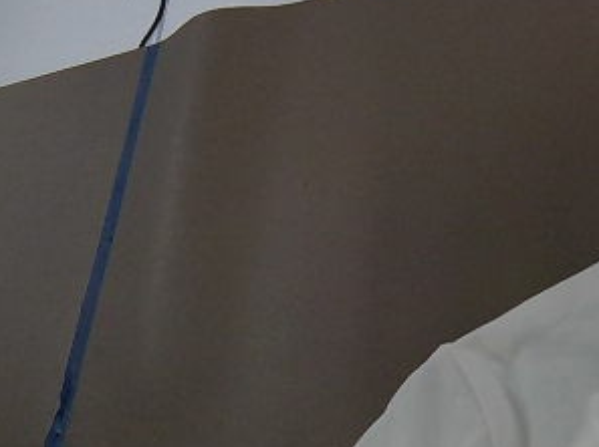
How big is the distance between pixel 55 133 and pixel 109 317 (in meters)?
0.148

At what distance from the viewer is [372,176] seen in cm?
42.2

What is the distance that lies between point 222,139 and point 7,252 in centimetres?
14.7

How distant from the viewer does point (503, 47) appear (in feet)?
1.367

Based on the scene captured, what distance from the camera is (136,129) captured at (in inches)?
20.80

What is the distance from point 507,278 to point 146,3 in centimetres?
49.9

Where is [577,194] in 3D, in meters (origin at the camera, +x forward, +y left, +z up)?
(0.360, -0.109, 0.012)

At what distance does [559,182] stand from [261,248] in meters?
0.142

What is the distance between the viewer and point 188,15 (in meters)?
0.735

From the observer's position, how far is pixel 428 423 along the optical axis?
34.6 centimetres

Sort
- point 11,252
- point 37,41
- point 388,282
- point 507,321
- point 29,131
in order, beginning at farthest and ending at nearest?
point 37,41 → point 29,131 → point 11,252 → point 388,282 → point 507,321

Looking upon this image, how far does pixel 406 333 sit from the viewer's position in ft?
1.221

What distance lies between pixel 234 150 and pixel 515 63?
0.148 m

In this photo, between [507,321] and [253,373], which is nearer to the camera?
[507,321]

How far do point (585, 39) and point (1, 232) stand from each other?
341 mm

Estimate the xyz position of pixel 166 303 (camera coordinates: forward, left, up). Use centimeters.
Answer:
(45.2, 6.3, -3.8)

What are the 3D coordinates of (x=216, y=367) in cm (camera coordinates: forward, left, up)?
(41.6, 3.7, -6.4)

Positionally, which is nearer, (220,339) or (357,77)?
(220,339)

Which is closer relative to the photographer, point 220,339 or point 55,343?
point 220,339

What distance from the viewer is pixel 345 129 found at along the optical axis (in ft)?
1.456

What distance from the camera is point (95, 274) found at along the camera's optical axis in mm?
489

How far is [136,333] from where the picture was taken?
453 millimetres

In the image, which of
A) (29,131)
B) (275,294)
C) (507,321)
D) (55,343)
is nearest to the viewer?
(507,321)
